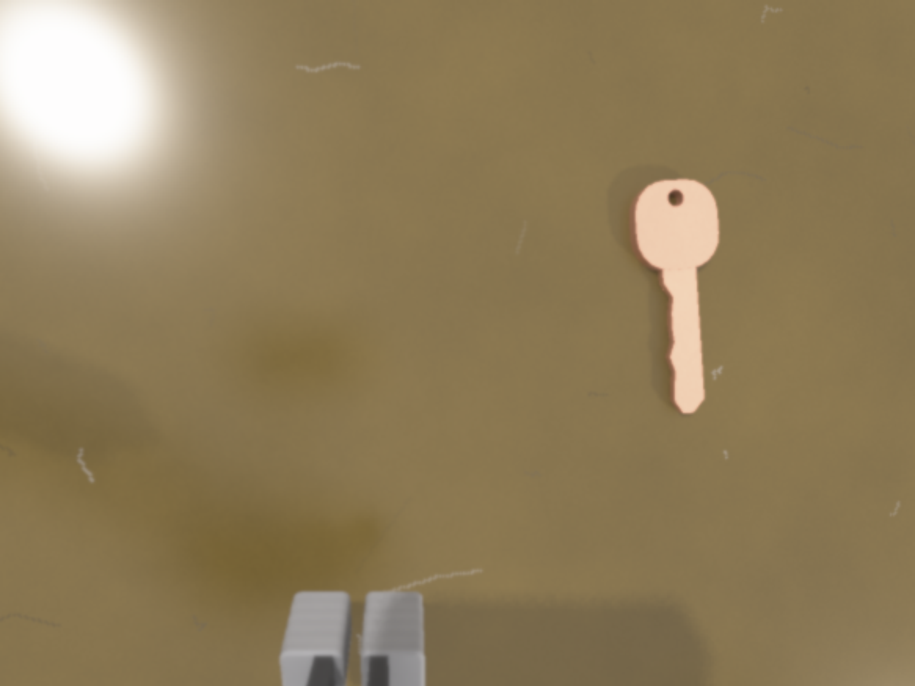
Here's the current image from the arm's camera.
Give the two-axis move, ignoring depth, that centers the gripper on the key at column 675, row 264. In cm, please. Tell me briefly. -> 7 cm to the right and 5 cm up, roughly.
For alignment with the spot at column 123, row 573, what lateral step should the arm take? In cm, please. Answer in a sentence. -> My estimate is 5 cm to the left.
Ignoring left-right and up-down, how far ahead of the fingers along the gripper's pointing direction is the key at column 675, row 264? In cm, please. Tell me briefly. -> 6 cm or so.
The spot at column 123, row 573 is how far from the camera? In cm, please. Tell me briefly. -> 14 cm or so.
